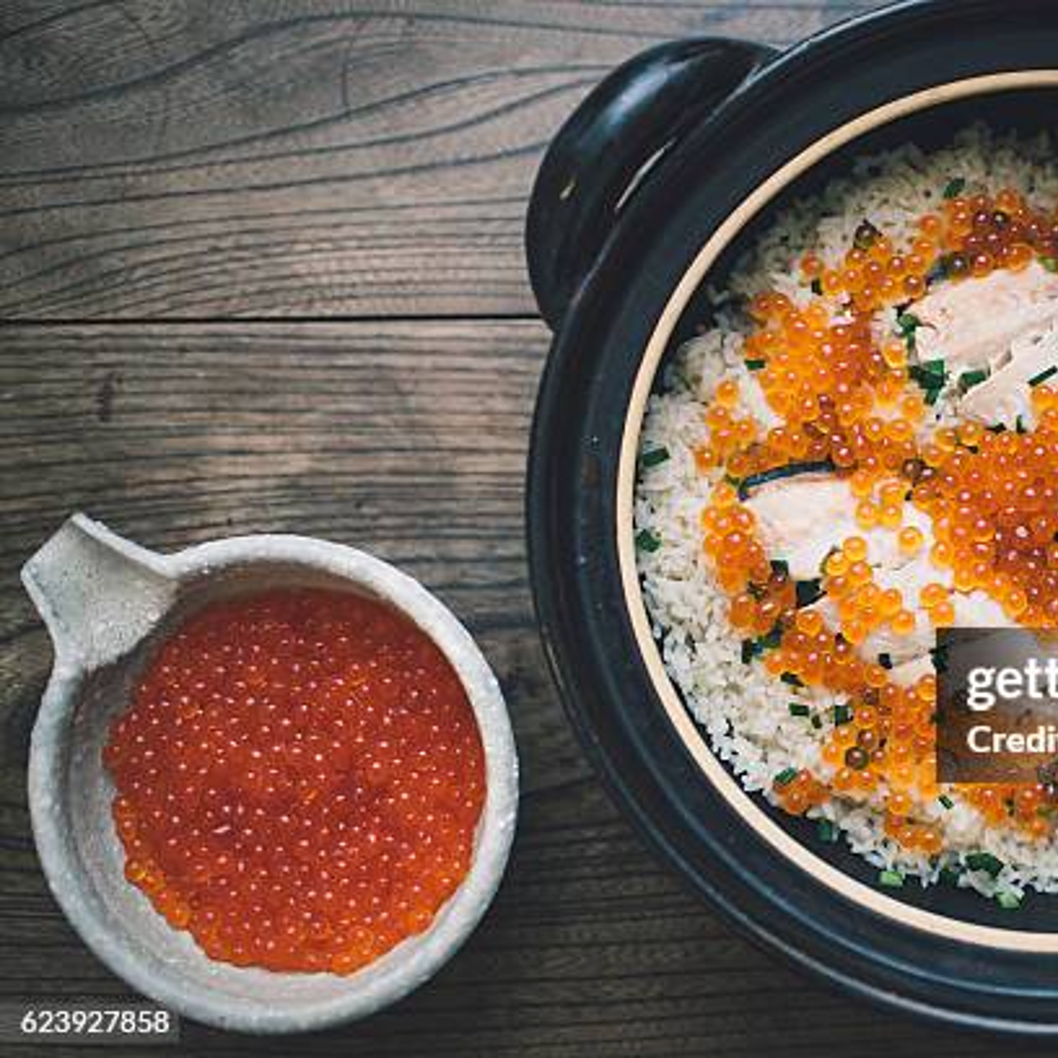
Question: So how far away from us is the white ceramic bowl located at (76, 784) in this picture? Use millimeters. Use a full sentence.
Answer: The range from the camera to the white ceramic bowl located at (76, 784) is 615 mm.

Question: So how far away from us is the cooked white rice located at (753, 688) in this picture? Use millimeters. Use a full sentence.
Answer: The range from the camera to the cooked white rice located at (753, 688) is 603 mm.

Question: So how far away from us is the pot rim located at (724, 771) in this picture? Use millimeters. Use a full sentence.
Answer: The range from the camera to the pot rim located at (724, 771) is 585 mm.

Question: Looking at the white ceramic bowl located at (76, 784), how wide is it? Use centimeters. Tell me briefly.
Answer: The white ceramic bowl located at (76, 784) measures 12.1 cm across.

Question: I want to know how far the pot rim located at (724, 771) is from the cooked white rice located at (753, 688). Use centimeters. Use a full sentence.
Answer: The distance from the pot rim located at (724, 771) to the cooked white rice located at (753, 688) is 2.7 cm.

